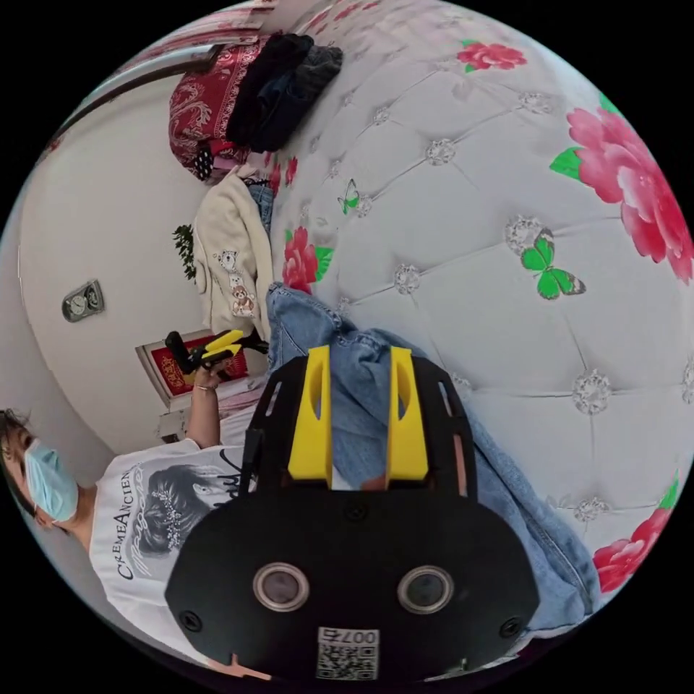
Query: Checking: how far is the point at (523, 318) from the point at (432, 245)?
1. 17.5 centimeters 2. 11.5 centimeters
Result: 2.
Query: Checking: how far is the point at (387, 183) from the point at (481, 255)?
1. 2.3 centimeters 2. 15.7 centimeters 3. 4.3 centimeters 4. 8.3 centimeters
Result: 2.
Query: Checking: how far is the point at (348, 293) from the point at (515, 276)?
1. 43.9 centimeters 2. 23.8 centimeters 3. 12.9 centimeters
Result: 2.
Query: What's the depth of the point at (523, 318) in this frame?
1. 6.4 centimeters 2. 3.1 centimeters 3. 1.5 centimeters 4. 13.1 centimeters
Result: 4.
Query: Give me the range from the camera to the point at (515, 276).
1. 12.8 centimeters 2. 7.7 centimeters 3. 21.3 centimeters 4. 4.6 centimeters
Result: 1.
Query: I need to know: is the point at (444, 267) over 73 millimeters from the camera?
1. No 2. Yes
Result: 2.
